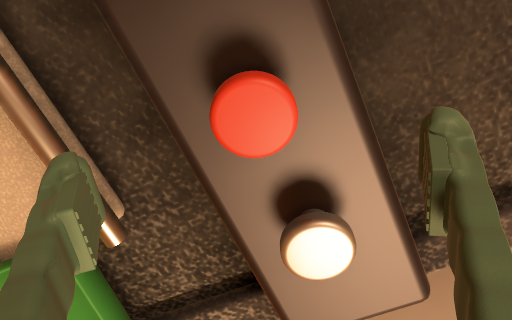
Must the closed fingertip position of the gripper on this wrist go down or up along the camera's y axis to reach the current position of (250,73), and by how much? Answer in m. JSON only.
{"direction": "up", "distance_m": 0.043}

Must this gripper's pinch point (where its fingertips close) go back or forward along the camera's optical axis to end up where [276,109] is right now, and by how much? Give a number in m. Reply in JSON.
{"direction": "forward", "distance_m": 0.038}

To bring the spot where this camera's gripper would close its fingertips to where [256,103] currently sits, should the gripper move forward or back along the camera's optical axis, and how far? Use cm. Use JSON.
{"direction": "forward", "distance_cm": 3.7}

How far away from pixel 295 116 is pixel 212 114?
0.132ft

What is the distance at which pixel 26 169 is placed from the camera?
0.289 metres

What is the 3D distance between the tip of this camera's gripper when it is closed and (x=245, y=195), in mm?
98

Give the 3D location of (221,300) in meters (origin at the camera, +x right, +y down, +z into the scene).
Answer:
(-0.027, 0.108, 0.345)

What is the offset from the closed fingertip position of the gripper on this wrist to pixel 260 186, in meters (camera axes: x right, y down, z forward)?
(0.003, 0.014, 0.093)

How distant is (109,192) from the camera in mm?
302

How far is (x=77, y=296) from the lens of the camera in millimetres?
345

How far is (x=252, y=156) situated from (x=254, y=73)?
42 mm

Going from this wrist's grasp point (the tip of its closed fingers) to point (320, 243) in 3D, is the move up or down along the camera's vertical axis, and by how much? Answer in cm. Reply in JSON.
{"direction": "down", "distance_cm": 4.5}

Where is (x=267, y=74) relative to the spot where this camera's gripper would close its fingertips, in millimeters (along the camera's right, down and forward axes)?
(6, -43, 38)

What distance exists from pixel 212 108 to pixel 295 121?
0.041 m

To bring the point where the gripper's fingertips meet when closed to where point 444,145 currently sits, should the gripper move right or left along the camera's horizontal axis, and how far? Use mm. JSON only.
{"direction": "right", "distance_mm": 61}

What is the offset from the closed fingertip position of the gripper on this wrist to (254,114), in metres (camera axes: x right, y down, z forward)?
(0.000, -0.024, 0.040)

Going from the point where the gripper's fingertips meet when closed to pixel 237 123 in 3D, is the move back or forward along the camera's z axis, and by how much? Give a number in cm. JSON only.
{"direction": "forward", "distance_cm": 4.2}

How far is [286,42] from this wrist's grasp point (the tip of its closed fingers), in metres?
0.084

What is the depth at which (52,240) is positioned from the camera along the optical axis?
0.131 meters

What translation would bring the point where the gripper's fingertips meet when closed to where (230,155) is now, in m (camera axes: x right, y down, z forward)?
(-0.014, -0.005, 0.084)
